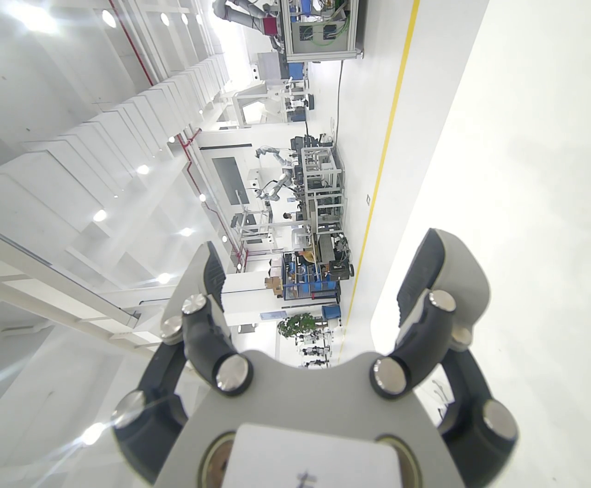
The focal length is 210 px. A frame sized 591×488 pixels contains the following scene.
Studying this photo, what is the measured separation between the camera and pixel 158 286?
263.48 inches

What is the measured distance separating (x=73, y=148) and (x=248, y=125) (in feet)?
19.966

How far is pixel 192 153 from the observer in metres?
7.695

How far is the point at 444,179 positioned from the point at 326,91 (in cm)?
603.6

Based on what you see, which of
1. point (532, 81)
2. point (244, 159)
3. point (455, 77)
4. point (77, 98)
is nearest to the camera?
point (532, 81)

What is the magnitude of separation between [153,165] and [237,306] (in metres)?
5.182

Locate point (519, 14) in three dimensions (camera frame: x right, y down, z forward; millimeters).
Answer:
(194, -201, 190)

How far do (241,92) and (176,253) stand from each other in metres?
6.872

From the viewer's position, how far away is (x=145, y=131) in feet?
15.956

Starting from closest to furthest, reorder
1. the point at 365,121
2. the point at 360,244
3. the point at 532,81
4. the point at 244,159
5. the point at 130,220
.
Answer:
the point at 532,81, the point at 365,121, the point at 360,244, the point at 130,220, the point at 244,159

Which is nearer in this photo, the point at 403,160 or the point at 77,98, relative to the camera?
the point at 403,160

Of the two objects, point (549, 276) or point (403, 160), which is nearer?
point (549, 276)

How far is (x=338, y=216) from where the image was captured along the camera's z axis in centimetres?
481.6

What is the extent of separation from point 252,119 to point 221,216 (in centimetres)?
453.1

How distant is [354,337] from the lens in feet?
14.644

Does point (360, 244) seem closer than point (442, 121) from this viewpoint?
No

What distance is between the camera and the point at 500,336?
0.249 metres

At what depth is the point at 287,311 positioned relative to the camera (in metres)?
6.264

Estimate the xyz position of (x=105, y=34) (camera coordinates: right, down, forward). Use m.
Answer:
(-4.988, -4.635, 4.881)

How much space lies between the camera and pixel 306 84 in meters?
9.507

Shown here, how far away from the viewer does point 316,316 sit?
6.585 meters

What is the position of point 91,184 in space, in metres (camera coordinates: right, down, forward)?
(-4.079, -0.810, 3.784)

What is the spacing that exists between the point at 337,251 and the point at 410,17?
379.2 centimetres
